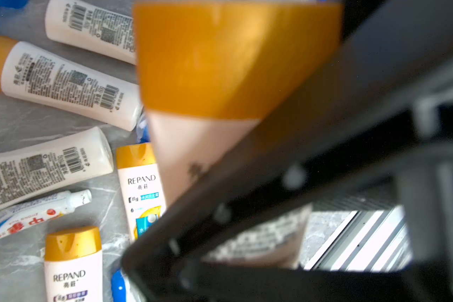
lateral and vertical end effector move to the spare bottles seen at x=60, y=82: Left by 141 mm, then up by 38 mm.
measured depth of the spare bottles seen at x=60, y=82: 189 mm.
